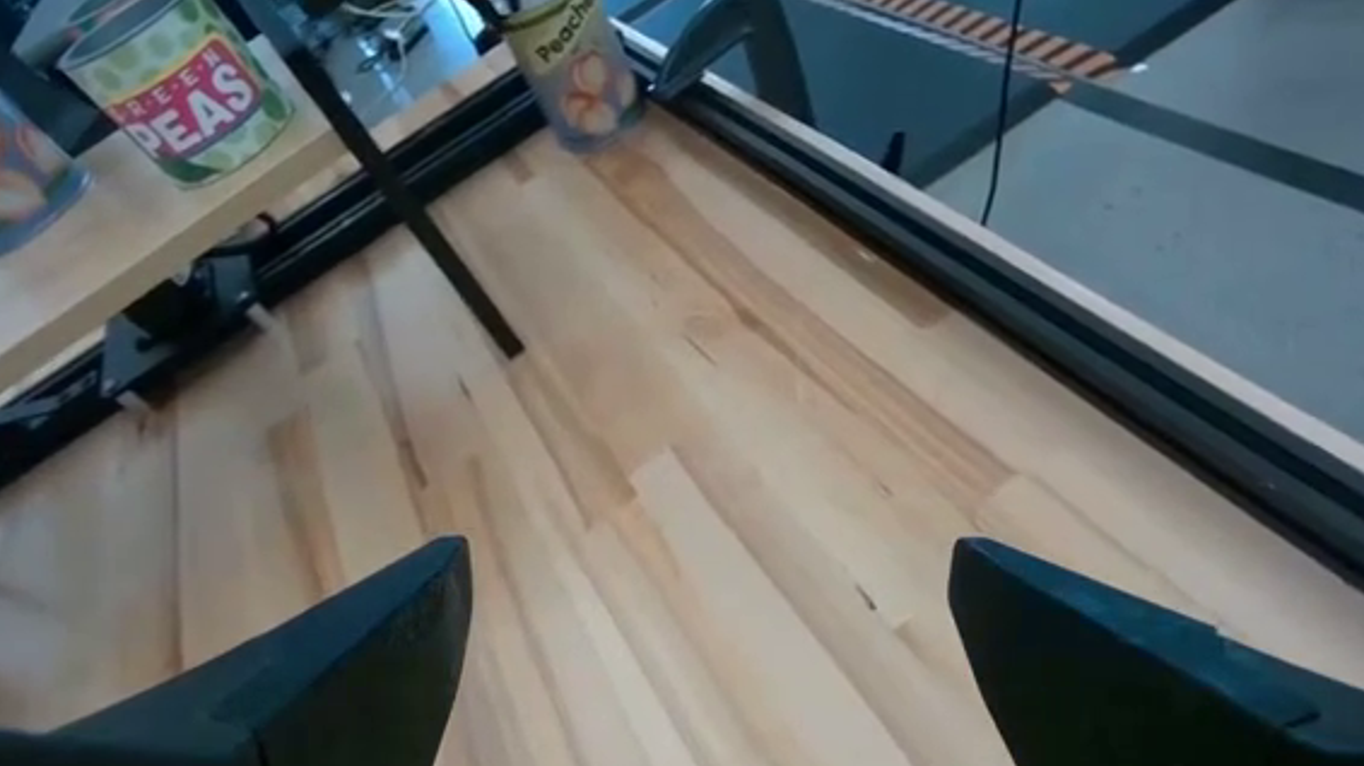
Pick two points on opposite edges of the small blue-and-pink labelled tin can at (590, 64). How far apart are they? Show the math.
Actual size ≈ 6.2 cm
Opposite edges: (534, 90), (621, 50)
Size in pixels = √((621 − 534)² + (90 − 50)²) = 96 px
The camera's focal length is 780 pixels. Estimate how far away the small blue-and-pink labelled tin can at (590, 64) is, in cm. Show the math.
Distance = focal length × actual size ÷ size in pixels = 780 × 6.2 ÷ 96 = 50.4 cm
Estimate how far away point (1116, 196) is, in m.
1.444
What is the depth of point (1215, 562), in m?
0.239
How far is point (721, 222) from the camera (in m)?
0.430
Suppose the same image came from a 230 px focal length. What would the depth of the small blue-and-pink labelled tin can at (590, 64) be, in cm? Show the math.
Distance = focal length × actual size ÷ size in pixels = 230 × 6.2 ÷ 96 = 14.9 cm
